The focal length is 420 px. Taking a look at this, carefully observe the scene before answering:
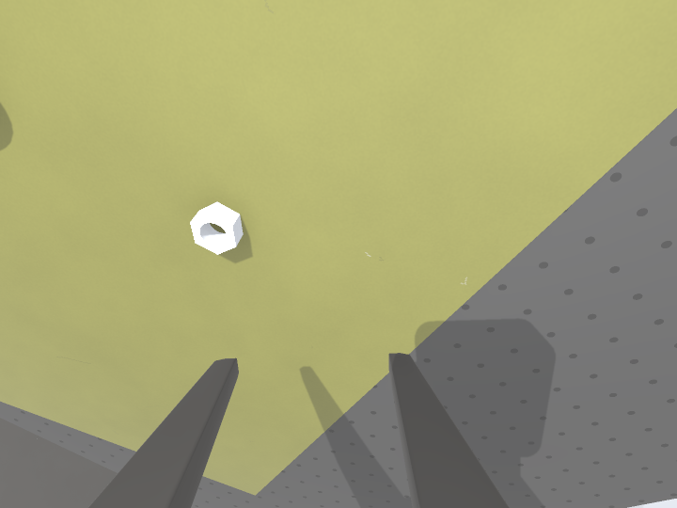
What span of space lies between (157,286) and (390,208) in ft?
0.295

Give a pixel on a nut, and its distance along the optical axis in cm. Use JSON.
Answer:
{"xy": [212, 235], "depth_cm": 12.9}

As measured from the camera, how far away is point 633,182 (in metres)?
0.103

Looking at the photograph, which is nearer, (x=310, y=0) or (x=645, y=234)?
(x=310, y=0)

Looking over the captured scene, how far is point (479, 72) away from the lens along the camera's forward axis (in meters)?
0.093

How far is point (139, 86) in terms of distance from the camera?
0.348ft

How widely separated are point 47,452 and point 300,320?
20.59 inches

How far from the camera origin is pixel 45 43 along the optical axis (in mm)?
103

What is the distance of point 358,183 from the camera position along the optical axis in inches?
4.49

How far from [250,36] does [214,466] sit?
0.740 ft

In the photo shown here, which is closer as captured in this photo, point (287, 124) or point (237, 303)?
point (287, 124)

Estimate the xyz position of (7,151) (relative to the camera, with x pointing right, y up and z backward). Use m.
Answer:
(-0.098, 0.030, -0.124)

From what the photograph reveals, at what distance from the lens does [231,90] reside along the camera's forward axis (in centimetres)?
10.3

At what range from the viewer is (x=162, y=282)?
0.150 metres

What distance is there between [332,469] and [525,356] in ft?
0.414

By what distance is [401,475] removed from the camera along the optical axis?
0.212 m

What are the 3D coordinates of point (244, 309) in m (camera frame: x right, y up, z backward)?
(-0.034, -0.020, -0.152)
